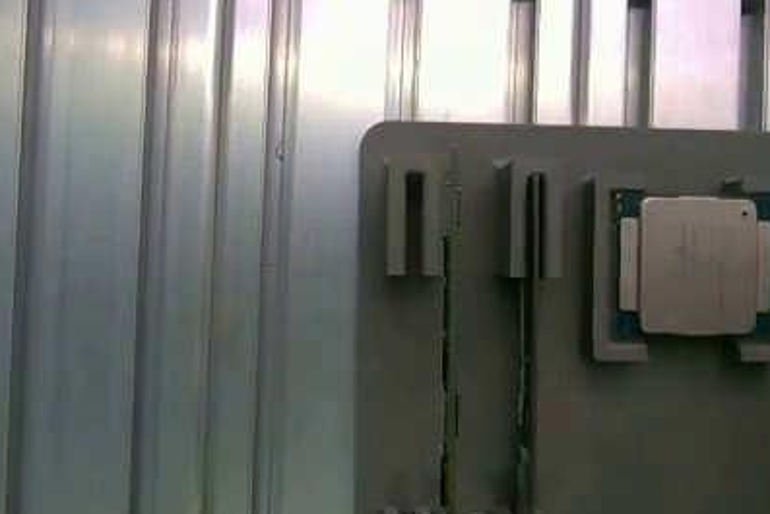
> Measure the width of the square silver processor at (x=697, y=241) from the image.
1: 6.6 centimetres
2: 3.7 centimetres
3: 11.6 centimetres
2
> From this vantage point, how far off is the square silver processor at (x=697, y=241)?
1: 35.0 centimetres
2: 23.7 centimetres
3: 16.1 centimetres
2
